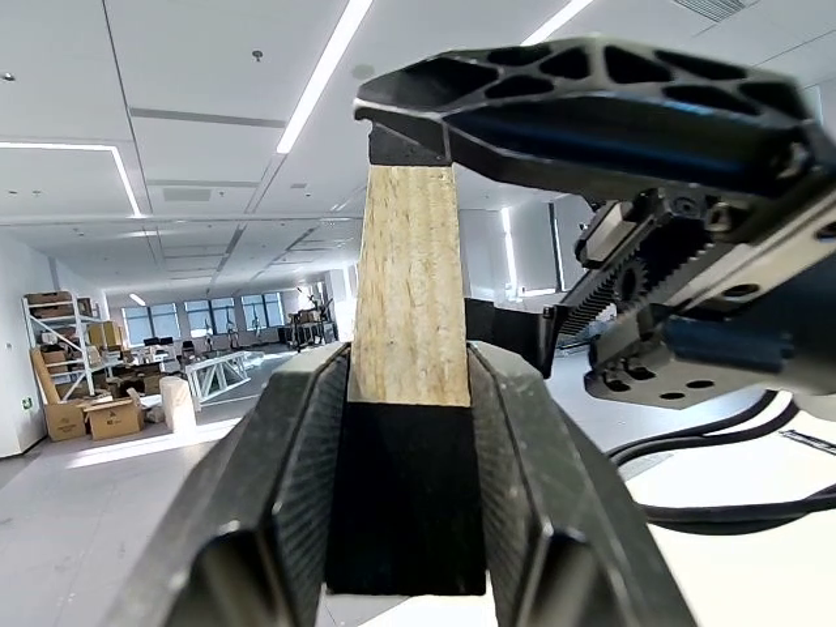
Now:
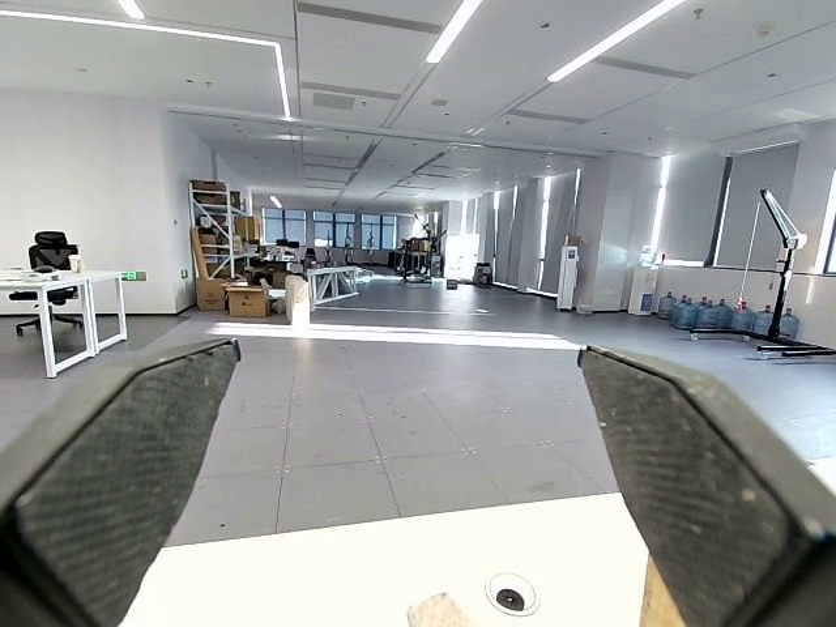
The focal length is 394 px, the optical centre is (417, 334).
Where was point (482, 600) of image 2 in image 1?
out of view
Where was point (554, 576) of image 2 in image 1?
out of view
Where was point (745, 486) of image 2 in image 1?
on the gripper
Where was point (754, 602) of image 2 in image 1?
on the gripper
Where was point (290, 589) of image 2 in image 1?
out of view
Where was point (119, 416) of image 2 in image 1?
on the gripper
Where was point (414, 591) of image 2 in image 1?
out of view
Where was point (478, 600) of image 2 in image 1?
out of view
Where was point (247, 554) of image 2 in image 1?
out of view
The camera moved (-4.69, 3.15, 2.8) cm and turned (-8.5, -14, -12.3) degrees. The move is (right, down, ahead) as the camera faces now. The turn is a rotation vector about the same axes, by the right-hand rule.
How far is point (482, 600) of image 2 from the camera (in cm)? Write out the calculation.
Match in image 1: out of view, so can't triangulate
Depth by eye ≈ 41.7 cm
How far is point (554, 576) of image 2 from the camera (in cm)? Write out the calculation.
Match in image 1: out of view, so can't triangulate
Depth by eye ≈ 45.0 cm
